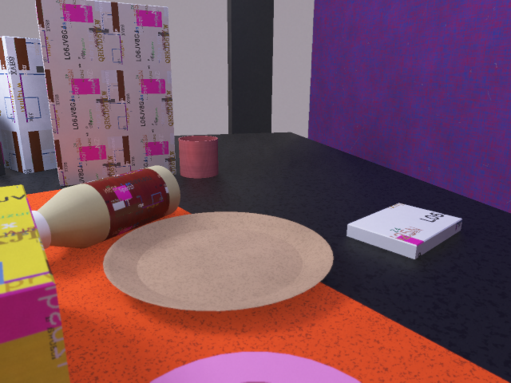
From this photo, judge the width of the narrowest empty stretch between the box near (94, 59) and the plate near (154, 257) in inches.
8.5 in
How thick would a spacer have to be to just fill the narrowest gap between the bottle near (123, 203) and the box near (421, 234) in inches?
6.3 in
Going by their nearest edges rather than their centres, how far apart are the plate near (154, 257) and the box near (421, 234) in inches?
1.6 in
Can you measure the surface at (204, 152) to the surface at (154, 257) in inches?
10.7 in
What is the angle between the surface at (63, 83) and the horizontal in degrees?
90°
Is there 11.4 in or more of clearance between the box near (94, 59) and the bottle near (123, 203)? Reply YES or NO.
NO
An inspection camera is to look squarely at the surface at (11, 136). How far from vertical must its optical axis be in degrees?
90°
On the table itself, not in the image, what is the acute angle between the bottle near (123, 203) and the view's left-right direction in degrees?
59°
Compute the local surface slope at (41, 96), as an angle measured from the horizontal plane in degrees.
90°
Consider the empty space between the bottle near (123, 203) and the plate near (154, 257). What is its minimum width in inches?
0.3 in
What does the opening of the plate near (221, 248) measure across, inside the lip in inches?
6.5 in
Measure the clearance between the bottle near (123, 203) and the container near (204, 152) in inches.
6.0 in
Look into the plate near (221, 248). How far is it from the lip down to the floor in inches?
0.4 in
